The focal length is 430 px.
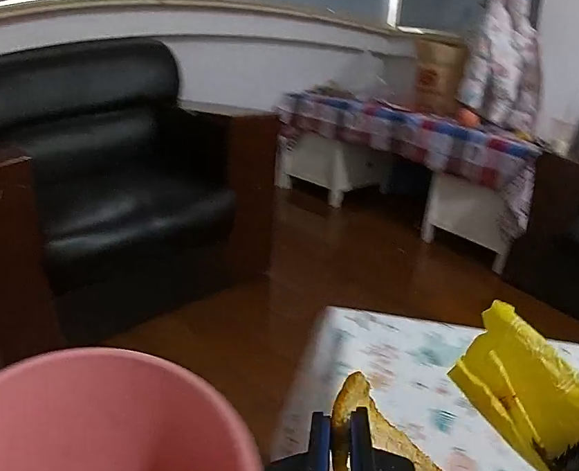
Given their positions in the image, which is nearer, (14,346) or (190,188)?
(14,346)

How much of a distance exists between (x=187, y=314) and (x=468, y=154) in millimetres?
1155

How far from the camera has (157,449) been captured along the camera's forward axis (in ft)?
0.947

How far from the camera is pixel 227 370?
1.001 metres

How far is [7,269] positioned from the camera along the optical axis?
803mm

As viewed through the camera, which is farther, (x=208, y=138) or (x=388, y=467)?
(x=208, y=138)

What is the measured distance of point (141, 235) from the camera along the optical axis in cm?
102.1

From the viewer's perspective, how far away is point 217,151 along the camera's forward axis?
3.904 feet

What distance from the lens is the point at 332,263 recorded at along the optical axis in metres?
1.560

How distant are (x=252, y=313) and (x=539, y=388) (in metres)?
1.134

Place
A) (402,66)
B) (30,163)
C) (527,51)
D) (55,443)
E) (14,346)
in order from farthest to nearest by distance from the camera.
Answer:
(402,66) > (527,51) > (14,346) > (30,163) > (55,443)

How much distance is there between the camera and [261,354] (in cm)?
106.3

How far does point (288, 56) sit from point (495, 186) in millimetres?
1215

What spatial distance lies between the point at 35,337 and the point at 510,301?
1.499 meters

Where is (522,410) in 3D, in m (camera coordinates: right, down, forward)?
(0.083, 0.060, 0.126)

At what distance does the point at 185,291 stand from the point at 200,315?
0.273 feet

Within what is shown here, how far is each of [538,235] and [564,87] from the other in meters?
0.870

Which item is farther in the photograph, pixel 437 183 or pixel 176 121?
pixel 437 183

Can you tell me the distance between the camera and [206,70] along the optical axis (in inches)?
70.36

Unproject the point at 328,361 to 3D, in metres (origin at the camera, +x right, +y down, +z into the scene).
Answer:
(0.031, 0.101, 0.331)

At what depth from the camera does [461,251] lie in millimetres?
1724

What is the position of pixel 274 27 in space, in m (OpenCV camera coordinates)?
(-0.093, -1.011, 1.890)

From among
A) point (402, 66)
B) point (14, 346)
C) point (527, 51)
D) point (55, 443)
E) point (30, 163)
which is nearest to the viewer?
point (55, 443)
